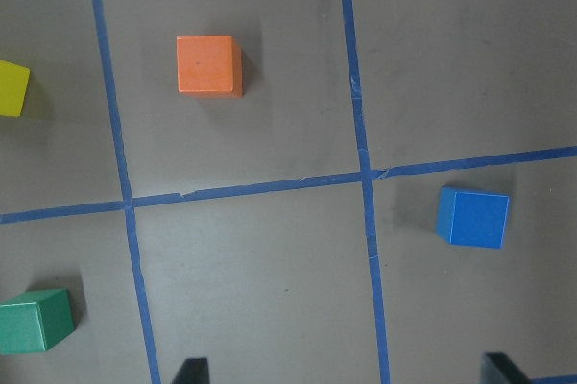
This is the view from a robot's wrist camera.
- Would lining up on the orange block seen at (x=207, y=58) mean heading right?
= No
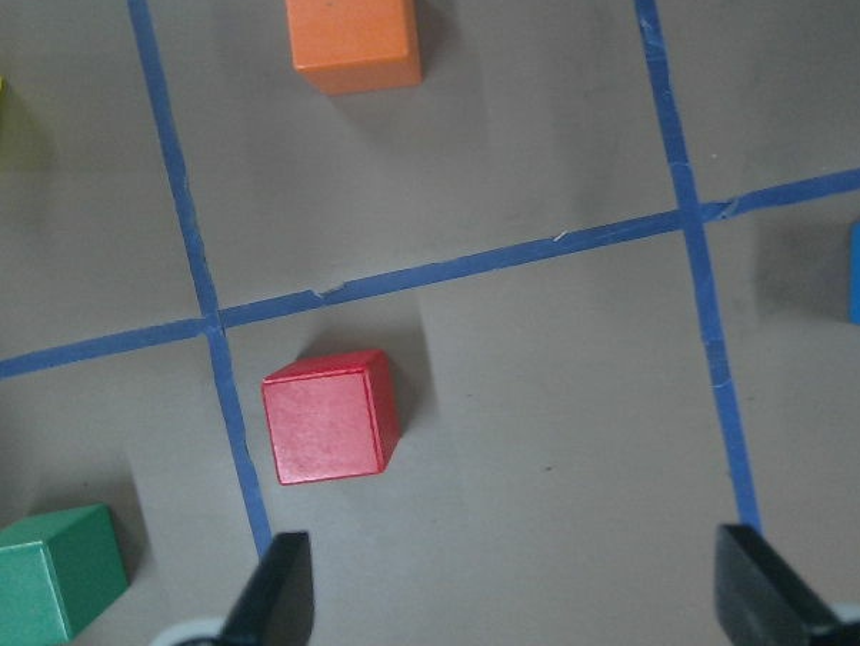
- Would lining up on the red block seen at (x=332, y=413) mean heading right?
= No
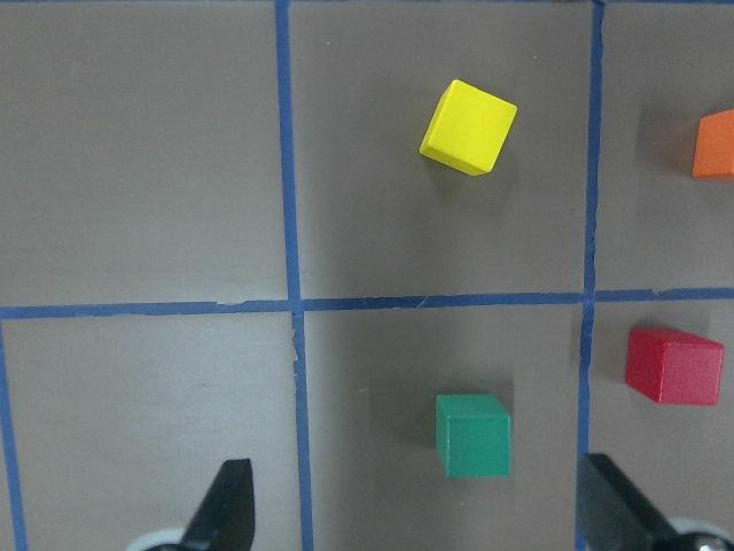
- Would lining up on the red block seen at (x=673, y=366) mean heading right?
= Yes
